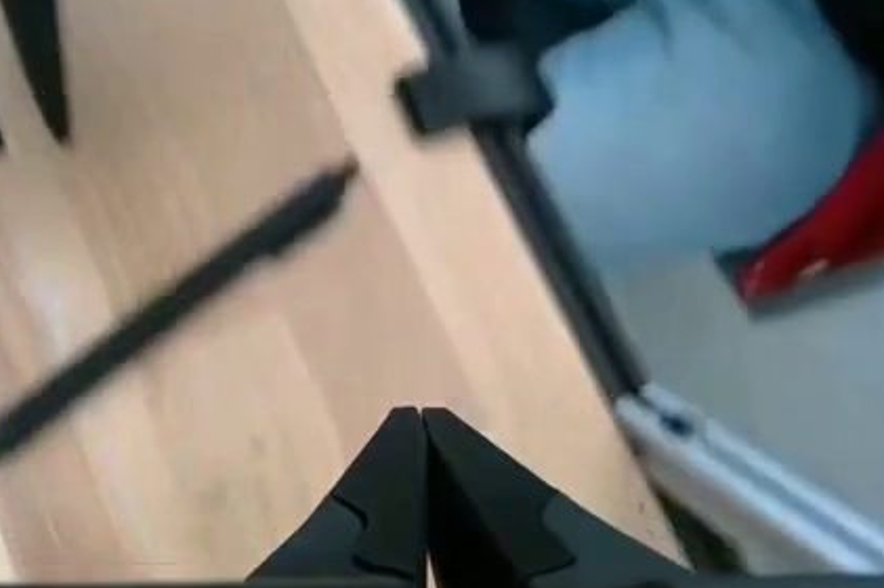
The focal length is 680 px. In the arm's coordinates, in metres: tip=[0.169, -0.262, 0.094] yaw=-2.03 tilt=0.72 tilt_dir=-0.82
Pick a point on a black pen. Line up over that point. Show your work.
Black pen: at (305, 211)
Where the gripper would land: (289, 475)
Gap right in the picture ≈ 0.001 m
Gap up in the picture ≈ 0.081 m
Picture right, in the arm's axes = (cos(yaw), sin(yaw)) = (cos(-2.03), sin(-2.03)) = (-0.443, -0.896)
Picture up, in the arm's axes = (-sin(yaw), cos(yaw)) = (0.896, -0.443)
Move = gap right * picture right + gap up * picture up = 0.001 * (-0.443, -0.896) + 0.081 * (0.896, -0.443) = (0.072, -0.037) m
New position = tip + move = (0.169, -0.262) + (0.072, -0.037) = (0.241, -0.299) m
Distance to move = sqrt(0.072^2 + (-0.037)^2) = 0.081 m
Lined up before the move (within 0.02 m)? 0.081 >= 0.02, so no
